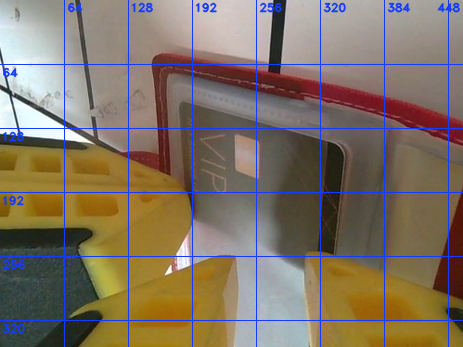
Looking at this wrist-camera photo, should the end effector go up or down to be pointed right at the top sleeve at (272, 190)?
up
